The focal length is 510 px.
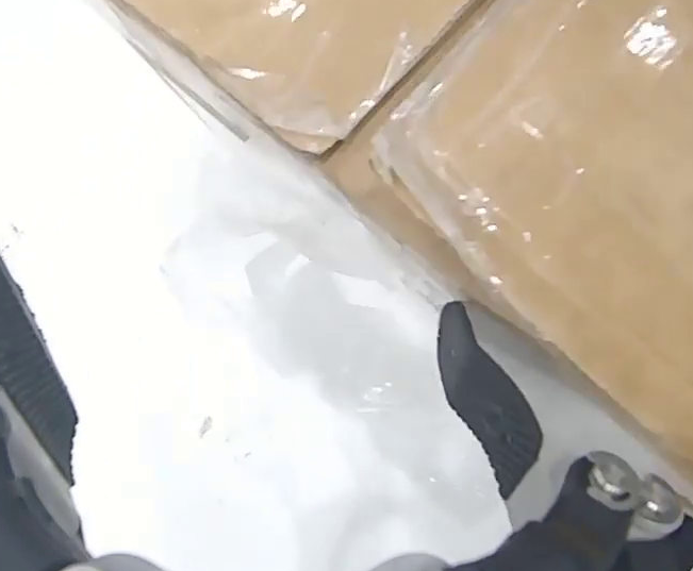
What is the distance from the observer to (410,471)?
268 millimetres

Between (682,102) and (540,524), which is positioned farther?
(682,102)

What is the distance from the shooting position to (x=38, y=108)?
291 mm

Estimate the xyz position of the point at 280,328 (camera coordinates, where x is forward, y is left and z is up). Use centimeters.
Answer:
(27.5, 3.6, -2.3)

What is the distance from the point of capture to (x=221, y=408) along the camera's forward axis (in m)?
0.274

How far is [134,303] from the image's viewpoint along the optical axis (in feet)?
0.920

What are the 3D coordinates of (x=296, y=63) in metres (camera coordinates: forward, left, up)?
(0.112, 0.011, 0.050)

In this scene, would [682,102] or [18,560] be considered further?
[682,102]

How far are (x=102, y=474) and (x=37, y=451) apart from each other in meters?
0.225

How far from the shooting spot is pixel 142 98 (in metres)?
0.287

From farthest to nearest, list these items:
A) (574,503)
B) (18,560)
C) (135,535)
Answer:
(135,535)
(574,503)
(18,560)

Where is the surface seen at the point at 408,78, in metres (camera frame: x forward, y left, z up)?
(0.112, -0.014, 0.045)

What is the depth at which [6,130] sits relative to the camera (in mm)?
291

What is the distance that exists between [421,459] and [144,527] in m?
0.156

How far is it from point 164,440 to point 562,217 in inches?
9.74

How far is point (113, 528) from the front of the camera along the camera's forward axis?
0.273 meters

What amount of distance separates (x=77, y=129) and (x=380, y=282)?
0.205 metres

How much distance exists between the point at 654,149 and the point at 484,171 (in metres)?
0.030

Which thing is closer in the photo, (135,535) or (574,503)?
(574,503)

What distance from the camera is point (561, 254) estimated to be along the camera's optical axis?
0.095 metres

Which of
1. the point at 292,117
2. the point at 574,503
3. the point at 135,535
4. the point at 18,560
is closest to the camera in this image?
the point at 18,560

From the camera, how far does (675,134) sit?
3.88 inches

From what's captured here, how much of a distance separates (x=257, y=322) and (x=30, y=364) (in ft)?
0.604
